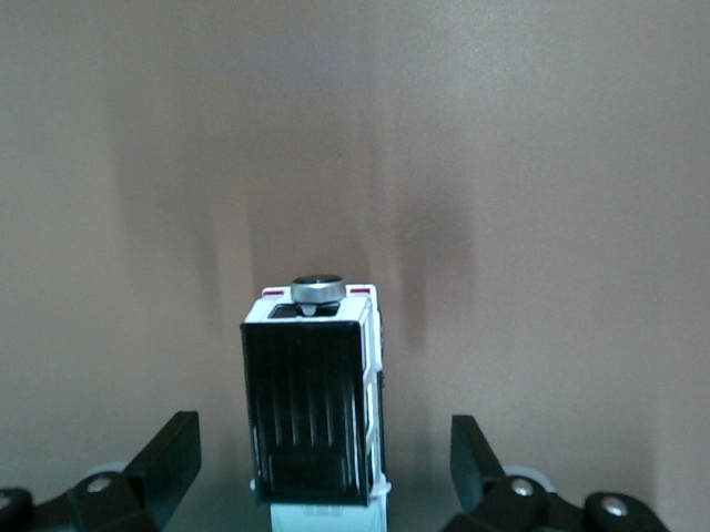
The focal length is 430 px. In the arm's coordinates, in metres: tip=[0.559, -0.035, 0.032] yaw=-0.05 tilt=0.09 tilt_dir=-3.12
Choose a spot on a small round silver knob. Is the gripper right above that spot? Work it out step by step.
Small round silver knob: at (318, 292)
Where the gripper would land: (329, 423)
Error right in the image ≈ -0.001 m
Error up in the image ≈ 0.054 m
Image right, in the arm's axes = (cos(yaw), sin(yaw)) = (cos(-0.05), sin(-0.05)) = (0.999, -0.050)
Image up, in the arm's axes = (-sin(yaw), cos(yaw)) = (0.050, 0.999)
Move = error right · image right + error up · image up = -0.001 · (0.999, -0.050) + 0.054 · (0.050, 0.999) = (0.002, 0.054) m
New position = tip + move = (0.559, -0.035) + (0.002, 0.054) = (0.561, 0.019) m
Distance to move = √(0.002² + 0.054²) = 0.054 m
Lined up (within 0.02 m)? 0.054 ≥ 0.02, so no
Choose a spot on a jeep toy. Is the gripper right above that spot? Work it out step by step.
Jeep toy: at (316, 399)
Where the gripper would land: (329, 423)
Error right in the image ≈ 0.000 m
Error up in the image ≈ 0.022 m
Image right, in the arm's axes = (cos(yaw), sin(yaw)) = (cos(-0.05), sin(-0.05)) = (0.999, -0.050)
Image up, in the arm's axes = (-sin(yaw), cos(yaw)) = (0.050, 0.999)
Move = error right · image right + error up · image up = 0.000 · (0.999, -0.050) + 0.022 · (0.050, 0.999) = (0.001, 0.022) m
New position = tip + move = (0.559, -0.035) + (0.001, 0.022) = (0.560, -0.013) m
Distance to move = √(0.001² + 0.022²) = 0.022 m
Lined up (within 0.02 m)? 0.022 ≥ 0.02, so no
